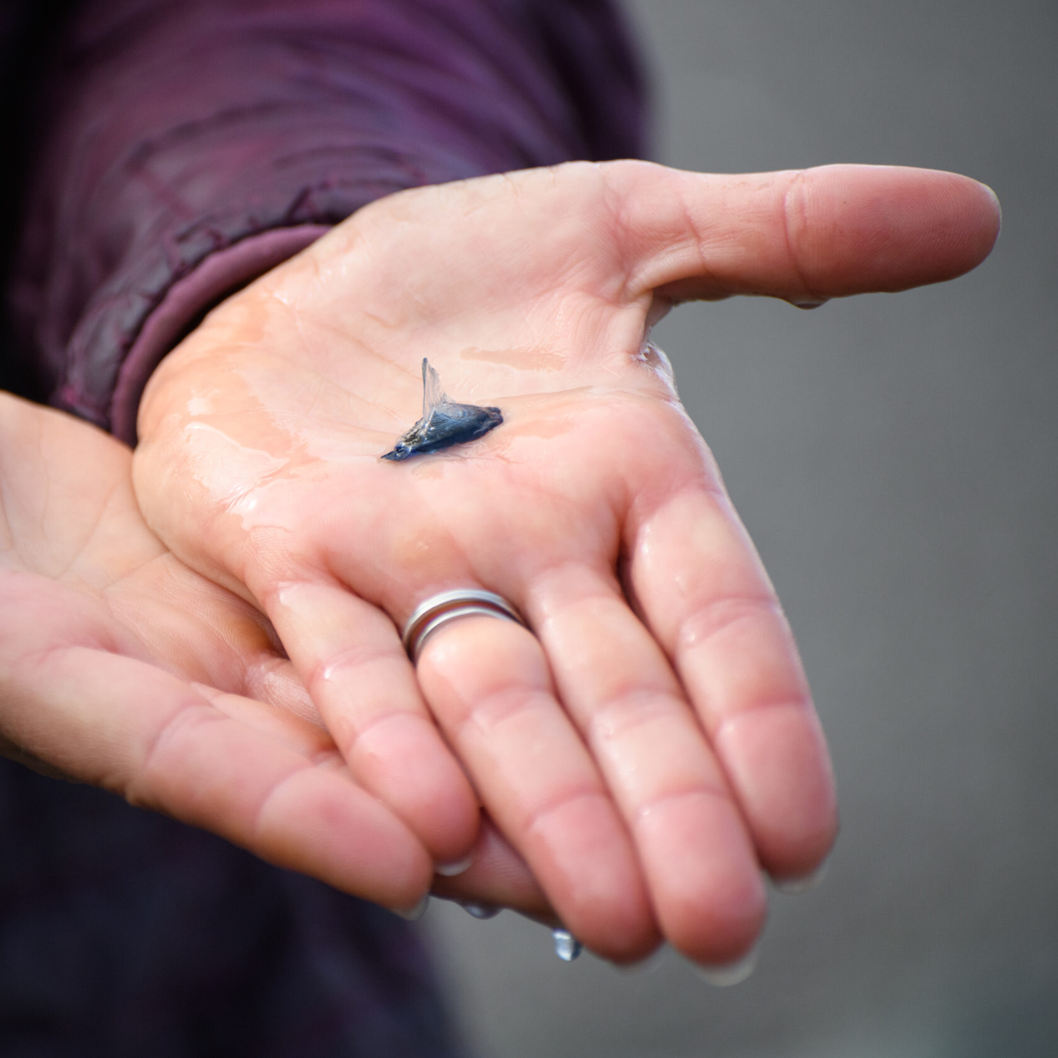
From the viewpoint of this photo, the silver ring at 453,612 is 0.255 m away.
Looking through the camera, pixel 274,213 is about 0.326 m away.
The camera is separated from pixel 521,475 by 0.274 m.
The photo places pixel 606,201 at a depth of 0.311 m.
